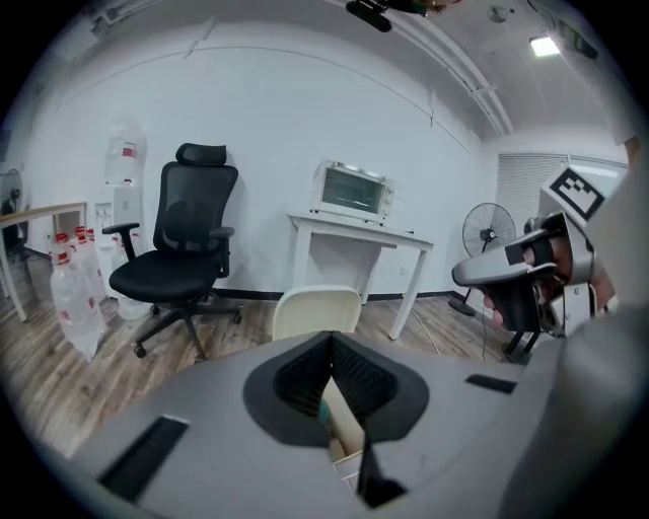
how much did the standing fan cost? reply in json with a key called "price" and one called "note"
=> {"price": null, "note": "can't tell the price from a photo"}
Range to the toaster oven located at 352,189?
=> Approximately 70.6cm.
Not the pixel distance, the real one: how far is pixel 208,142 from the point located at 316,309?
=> Approximately 128.5cm.
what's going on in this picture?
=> a wide fisheye view from a gripper shows a white-walled room with a wood-look floor, some furniture, an appliance, bottles and a fan, with another hand-held device on the right.
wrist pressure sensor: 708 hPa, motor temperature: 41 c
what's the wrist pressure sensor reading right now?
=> the wrist pressure sensor reads 708 hPa.
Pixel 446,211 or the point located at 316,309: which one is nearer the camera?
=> The point located at 316,309.
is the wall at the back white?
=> yes, it's white
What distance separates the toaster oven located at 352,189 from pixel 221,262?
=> Approximately 76.2cm.
